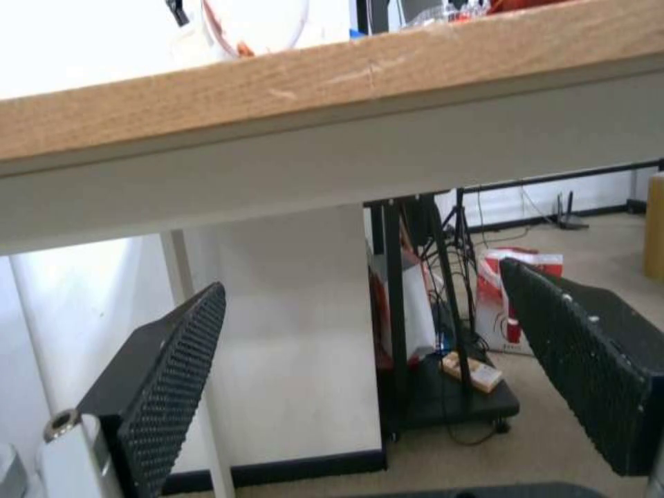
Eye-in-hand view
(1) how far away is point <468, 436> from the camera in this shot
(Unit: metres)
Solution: 1.053 metres
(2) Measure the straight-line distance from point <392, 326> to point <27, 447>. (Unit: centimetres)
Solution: 101.1 centimetres
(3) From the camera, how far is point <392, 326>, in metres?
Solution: 1.042 metres
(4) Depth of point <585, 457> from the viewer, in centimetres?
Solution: 93.4 centimetres
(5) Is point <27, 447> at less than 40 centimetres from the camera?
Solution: No
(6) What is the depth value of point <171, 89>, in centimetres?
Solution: 15.9 centimetres
